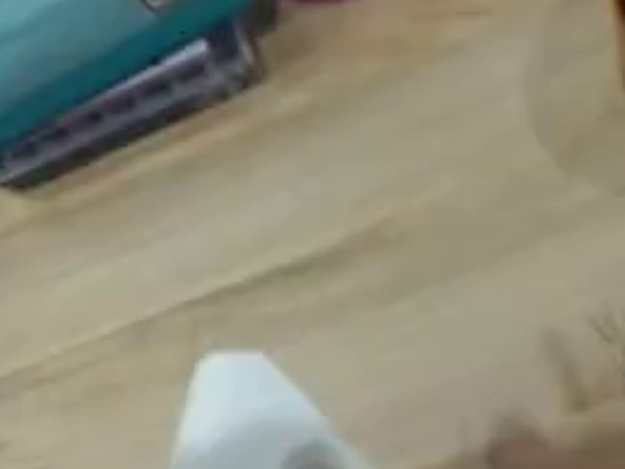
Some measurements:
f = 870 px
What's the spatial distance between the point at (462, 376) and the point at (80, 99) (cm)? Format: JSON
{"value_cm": 29.8}

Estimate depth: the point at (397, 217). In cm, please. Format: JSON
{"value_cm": 53.1}

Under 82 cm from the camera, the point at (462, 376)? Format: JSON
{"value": true}

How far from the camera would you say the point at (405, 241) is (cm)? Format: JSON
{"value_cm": 52.3}

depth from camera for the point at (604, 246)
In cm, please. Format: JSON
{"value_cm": 47.6}

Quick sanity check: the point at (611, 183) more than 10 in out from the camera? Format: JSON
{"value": true}

